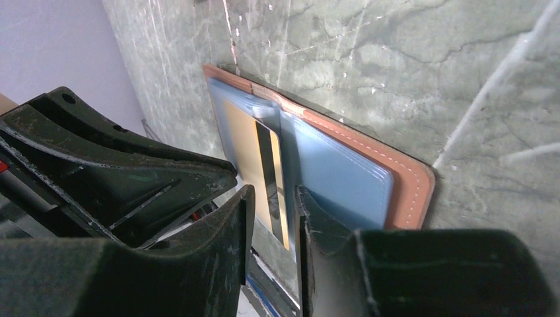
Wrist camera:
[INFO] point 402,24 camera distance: 8 cm
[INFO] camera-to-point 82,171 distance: 16 cm
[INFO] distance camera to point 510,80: 6 cm
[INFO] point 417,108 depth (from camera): 8 cm
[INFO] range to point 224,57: 17 cm
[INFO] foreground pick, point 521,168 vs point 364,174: point 521,168
